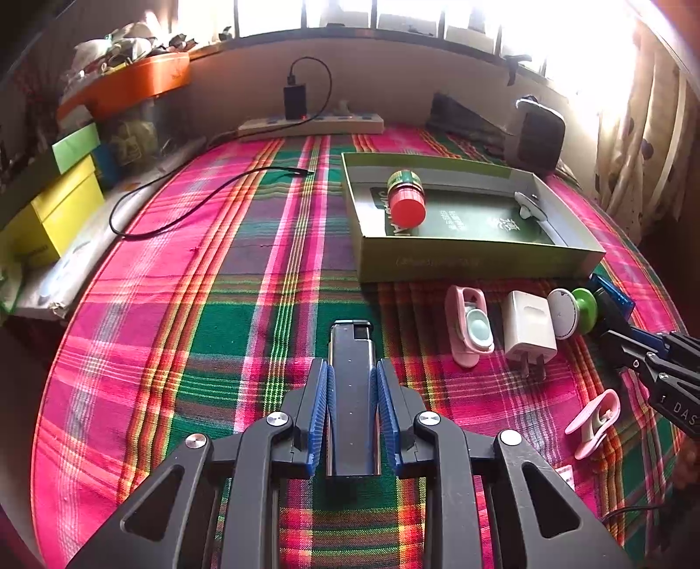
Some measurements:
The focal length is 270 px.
how far is it point 403,391 to point 575,254
Report lengths in metres. Round it. Digits only.
Answer:
0.19
how far is it point 156,238 to point 414,106
Report lengths in metres. Round it. Digits only.
Answer:
0.53
how far is it point 146,304 to point 145,268
Report lengths in metres. Round it. Digits only.
Answer:
0.05
From this vantage point, how far off is point 403,391 in metres? Round it. Digits only.
Answer:
0.10
